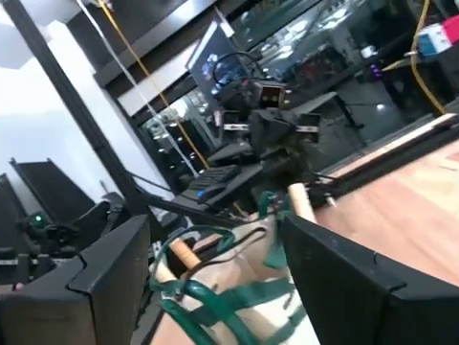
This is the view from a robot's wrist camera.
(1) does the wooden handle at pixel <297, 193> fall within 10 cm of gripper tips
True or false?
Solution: false
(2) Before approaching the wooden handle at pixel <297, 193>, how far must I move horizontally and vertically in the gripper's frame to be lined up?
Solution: right by 11.3 cm, down by 9.5 cm
